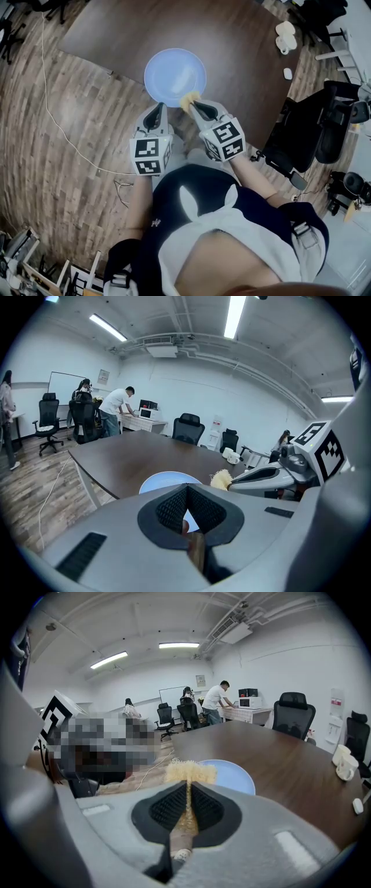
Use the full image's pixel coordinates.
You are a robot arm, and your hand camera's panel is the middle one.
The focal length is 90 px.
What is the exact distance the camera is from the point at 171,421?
3002 mm

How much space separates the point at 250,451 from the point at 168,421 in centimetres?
268.5

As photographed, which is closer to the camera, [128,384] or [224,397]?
[224,397]

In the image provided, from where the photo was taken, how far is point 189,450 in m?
0.80

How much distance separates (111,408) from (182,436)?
5.402ft

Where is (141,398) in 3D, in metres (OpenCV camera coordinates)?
(-1.774, -1.745, 3.061)

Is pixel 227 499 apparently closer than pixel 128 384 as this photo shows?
Yes

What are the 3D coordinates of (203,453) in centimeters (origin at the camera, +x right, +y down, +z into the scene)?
(16.8, 11.0, 82.8)

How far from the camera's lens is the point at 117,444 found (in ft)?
1.74

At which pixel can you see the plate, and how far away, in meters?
(157, 482), 0.319 meters

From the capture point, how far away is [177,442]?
940 millimetres

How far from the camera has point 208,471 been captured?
21.05 inches

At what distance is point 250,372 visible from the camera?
1886mm

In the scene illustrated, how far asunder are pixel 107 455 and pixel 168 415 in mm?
2784

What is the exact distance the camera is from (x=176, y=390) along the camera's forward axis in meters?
2.82

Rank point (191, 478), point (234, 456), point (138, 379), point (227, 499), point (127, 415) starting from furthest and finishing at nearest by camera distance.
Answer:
point (138, 379) → point (127, 415) → point (234, 456) → point (191, 478) → point (227, 499)

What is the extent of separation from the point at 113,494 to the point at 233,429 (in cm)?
316.6

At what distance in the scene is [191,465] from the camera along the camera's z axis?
55.6cm
